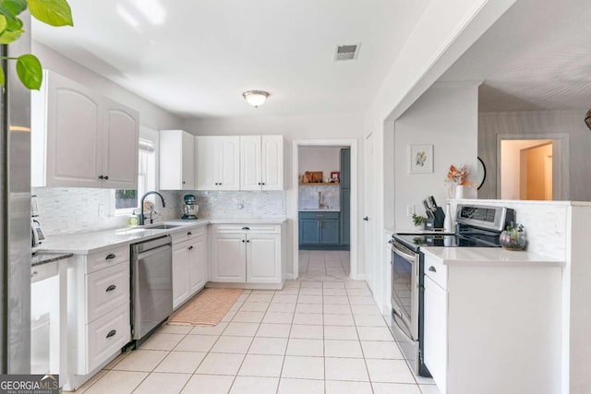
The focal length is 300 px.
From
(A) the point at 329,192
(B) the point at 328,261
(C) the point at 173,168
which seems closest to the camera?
(C) the point at 173,168

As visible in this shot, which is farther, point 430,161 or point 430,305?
point 430,161

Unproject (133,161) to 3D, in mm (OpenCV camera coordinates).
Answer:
(-1520, -338, 2832)

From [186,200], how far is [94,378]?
2.55 meters

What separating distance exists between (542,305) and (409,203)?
62.0 inches

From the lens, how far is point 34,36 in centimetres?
222

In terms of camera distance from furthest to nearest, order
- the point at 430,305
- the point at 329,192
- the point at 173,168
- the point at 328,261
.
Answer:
1. the point at 329,192
2. the point at 328,261
3. the point at 173,168
4. the point at 430,305

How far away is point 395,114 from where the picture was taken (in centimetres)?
288

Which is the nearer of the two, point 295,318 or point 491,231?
point 491,231

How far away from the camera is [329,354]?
237cm

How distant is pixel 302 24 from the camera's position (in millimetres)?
2068

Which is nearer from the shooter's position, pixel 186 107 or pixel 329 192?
pixel 186 107

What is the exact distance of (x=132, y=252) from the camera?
2414mm

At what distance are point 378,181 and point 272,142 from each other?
159cm

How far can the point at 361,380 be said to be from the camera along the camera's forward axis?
2.04m

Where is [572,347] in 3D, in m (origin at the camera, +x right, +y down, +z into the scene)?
(1.42, 0.77, 1.54)

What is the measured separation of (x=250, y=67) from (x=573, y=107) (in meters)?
4.12

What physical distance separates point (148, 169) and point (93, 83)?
127 cm

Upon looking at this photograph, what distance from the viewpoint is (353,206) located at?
4.43 meters

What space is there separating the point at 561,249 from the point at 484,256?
1.15 ft

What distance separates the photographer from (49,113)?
1.96 metres

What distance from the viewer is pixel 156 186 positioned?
3928mm

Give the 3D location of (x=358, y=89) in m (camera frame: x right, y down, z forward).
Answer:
(0.70, -1.20, 3.34)
